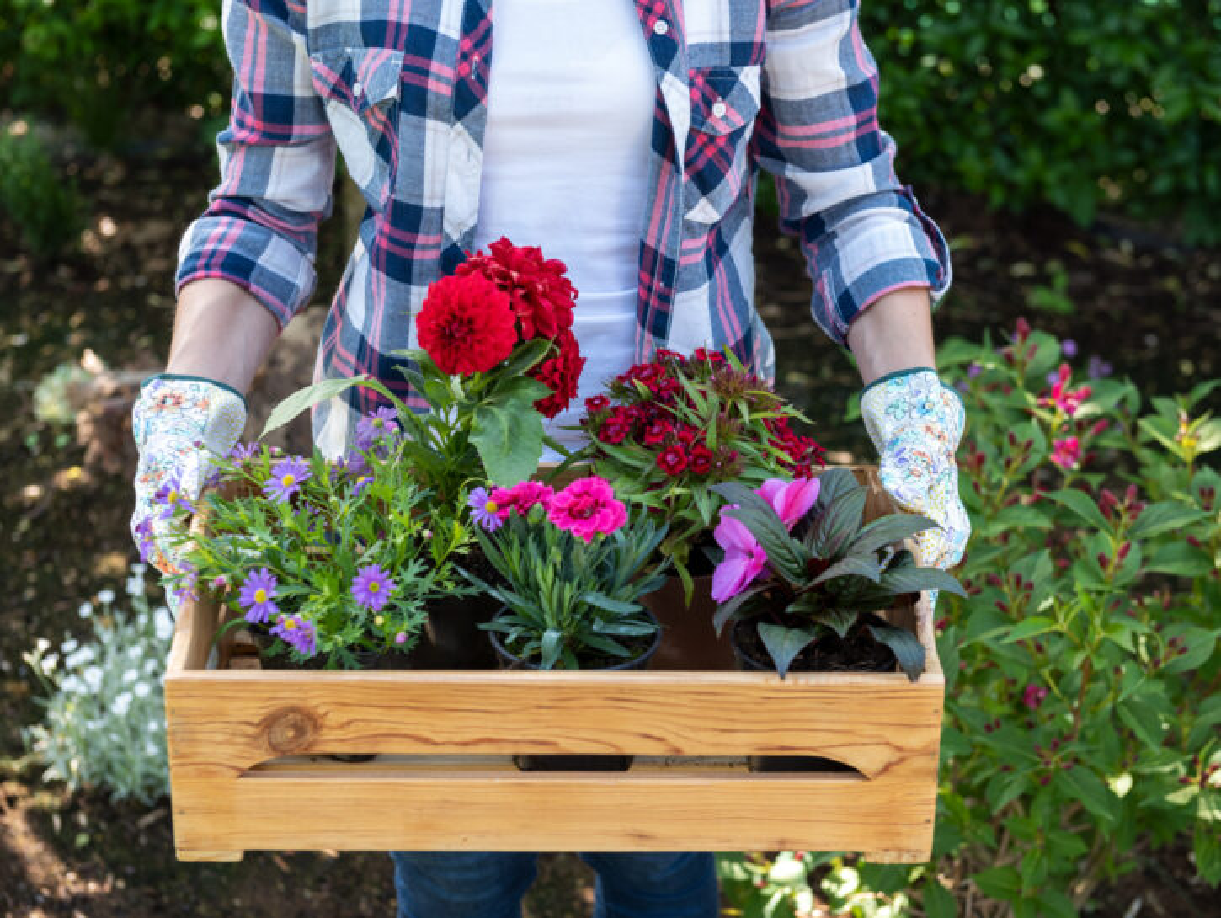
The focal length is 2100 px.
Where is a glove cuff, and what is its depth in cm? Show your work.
Pixel: (911, 408)
Edge pixels: (861, 401), (964, 413)
Span in the image = sqrt((964 - 861)^2 + (413 - 401)^2) = 104 px
Real span ≈ 7.1 cm
Distance = focal length * real span / span in the image = 2100 * 7.1 / 104 = 143.4 cm
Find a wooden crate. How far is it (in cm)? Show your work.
Pixel: (536, 811)
Edge pixels: (172, 757), (933, 757)
Span in the image = 933 - 172 = 761 px
Real span ≈ 46.0 cm
Distance = focal length * real span / span in the image = 2100 * 46.0 / 761 = 126.9 cm
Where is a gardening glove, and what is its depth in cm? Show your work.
Pixel: (920, 457)
Edge pixels: (900, 371), (935, 603)
Span in the image = sqrt((935 - 900)^2 + (603 - 371)^2) = 235 px
Real span ≈ 16.0 cm
Distance = focal length * real span / span in the image = 2100 * 16.0 / 235 = 143.0 cm
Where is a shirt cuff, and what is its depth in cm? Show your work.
Pixel: (248, 263)
Edge pixels: (182, 236), (312, 290)
Span in the image = sqrt((312 - 182)^2 + (290 - 236)^2) = 141 px
Real span ≈ 10.1 cm
Distance = focal length * real span / span in the image = 2100 * 10.1 / 141 = 150.4 cm
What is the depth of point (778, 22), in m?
1.484
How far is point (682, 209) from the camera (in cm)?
148.4
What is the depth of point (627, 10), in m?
1.453
